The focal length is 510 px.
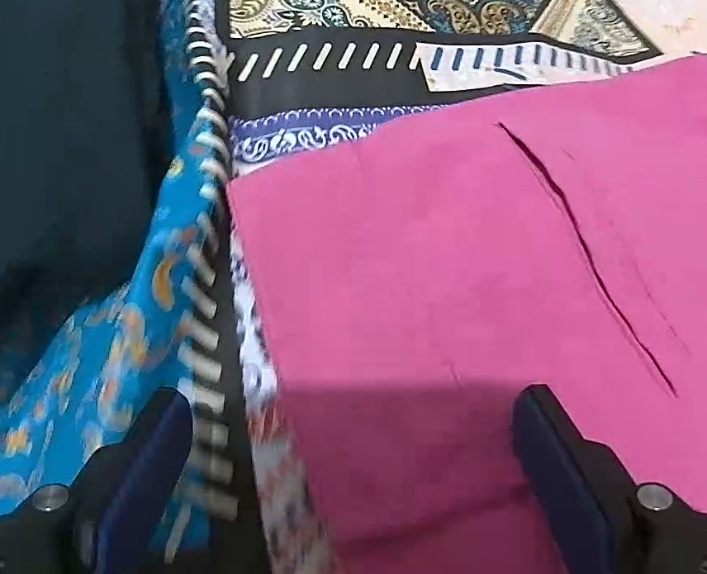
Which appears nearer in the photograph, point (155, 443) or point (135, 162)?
point (155, 443)

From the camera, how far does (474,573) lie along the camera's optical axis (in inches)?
3.87

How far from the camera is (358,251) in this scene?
0.138m

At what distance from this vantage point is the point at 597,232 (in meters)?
0.144

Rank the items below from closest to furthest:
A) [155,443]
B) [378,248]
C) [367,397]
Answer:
[155,443] → [367,397] → [378,248]

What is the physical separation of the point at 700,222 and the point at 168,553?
196mm

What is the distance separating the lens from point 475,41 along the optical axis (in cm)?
20.8

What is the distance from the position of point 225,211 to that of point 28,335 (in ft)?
0.347

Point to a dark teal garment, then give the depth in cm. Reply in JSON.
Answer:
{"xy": [3, 128], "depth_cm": 15.9}

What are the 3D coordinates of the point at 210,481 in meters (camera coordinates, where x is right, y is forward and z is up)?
(-0.037, 0.123, -0.051)

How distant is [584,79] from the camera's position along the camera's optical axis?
8.28 inches

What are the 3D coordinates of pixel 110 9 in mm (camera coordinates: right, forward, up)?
(-96, 161, 107)

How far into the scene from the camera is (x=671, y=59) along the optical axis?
0.744 ft

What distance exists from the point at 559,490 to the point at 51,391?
0.552 ft

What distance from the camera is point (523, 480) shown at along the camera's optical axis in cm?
10.7

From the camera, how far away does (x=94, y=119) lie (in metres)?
0.150

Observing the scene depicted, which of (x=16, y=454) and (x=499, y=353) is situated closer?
(x=499, y=353)

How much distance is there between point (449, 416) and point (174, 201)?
0.332ft
